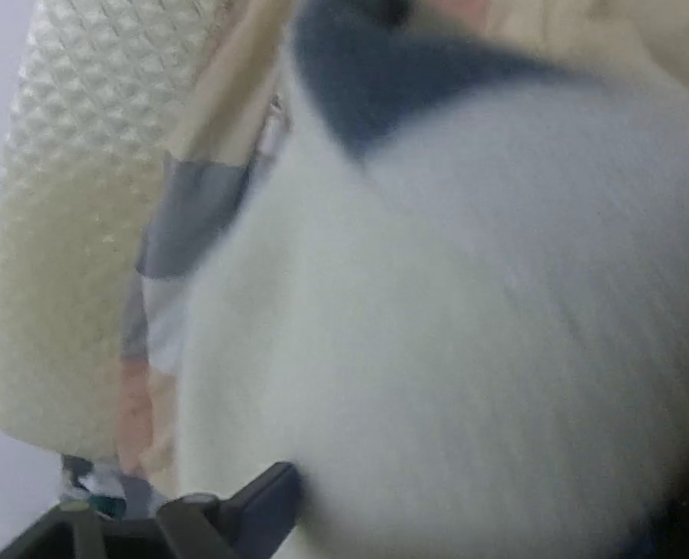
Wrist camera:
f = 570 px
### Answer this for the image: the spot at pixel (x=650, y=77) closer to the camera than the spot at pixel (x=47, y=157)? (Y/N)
Y

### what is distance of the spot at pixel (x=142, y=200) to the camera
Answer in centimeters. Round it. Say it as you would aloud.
one hundred five centimetres

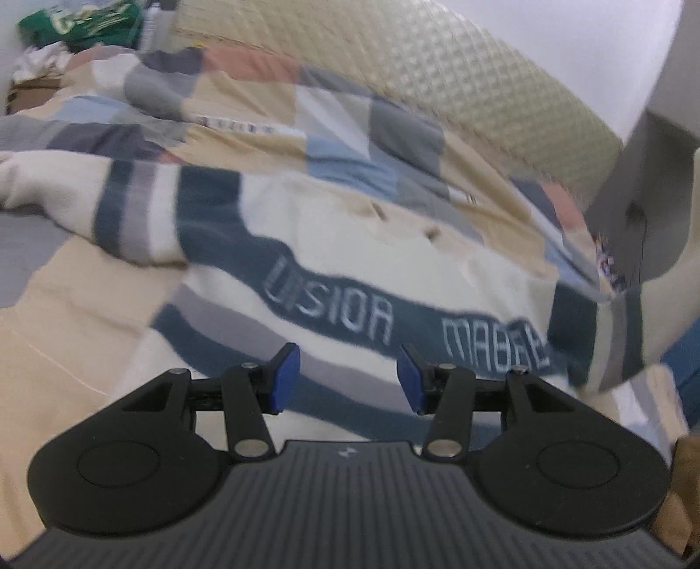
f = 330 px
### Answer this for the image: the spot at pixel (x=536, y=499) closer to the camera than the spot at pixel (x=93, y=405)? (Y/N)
Y

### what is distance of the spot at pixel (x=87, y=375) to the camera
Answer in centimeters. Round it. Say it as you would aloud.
seventeen centimetres

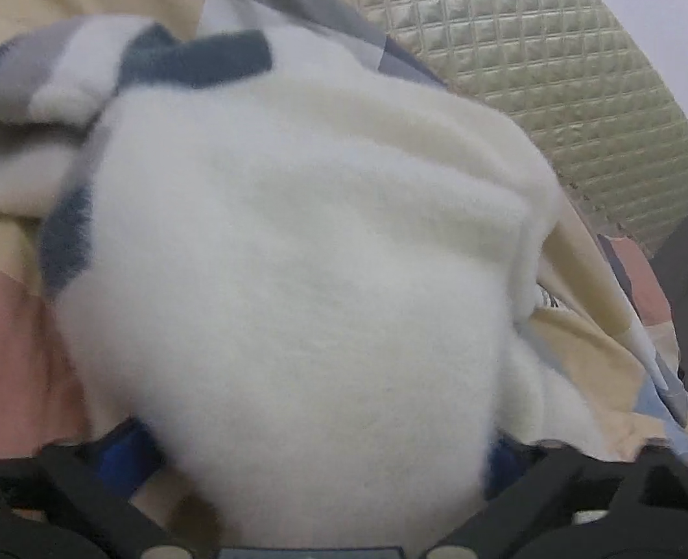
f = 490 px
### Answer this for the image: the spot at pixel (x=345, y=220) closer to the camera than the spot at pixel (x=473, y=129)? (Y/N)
Y

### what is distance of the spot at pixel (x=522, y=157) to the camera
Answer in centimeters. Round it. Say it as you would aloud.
thirty-eight centimetres

